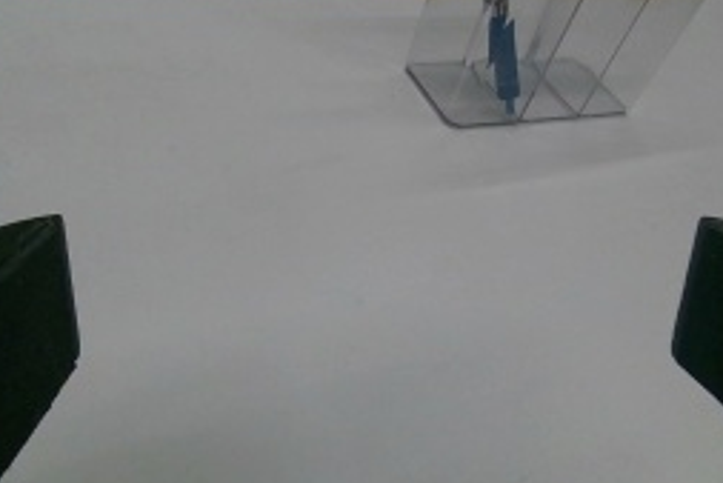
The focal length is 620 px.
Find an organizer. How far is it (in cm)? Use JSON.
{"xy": [570, 18], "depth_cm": 29.0}
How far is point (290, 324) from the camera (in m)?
0.216
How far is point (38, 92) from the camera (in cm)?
27.4
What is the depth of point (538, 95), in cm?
32.4
